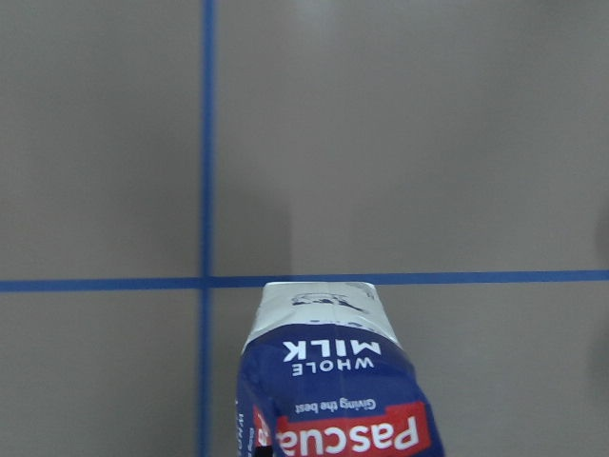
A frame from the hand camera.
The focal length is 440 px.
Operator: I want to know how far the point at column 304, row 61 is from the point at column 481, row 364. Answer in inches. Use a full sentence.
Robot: A straight line from the point at column 304, row 61 to the point at column 481, row 364 would be 12.0 in long.
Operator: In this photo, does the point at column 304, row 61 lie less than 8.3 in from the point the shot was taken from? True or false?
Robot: false
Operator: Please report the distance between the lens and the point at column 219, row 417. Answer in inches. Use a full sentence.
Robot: In this image, the depth of the point at column 219, row 417 is roughly 14.7 in.
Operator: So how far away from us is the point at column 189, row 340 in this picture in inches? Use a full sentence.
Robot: The z-distance from the camera to the point at column 189, row 340 is 14.4 in.
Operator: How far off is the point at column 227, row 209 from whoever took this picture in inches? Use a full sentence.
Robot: From the viewpoint of this photo, the point at column 227, row 209 is 14.2 in away.
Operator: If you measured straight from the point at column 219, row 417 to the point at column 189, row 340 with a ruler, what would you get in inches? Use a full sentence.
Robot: The estimated distance from the point at column 189, row 340 to the point at column 219, row 417 is 2.8 in.
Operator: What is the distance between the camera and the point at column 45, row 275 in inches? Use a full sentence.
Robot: In camera coordinates, the point at column 45, row 275 has a depth of 13.7 in.
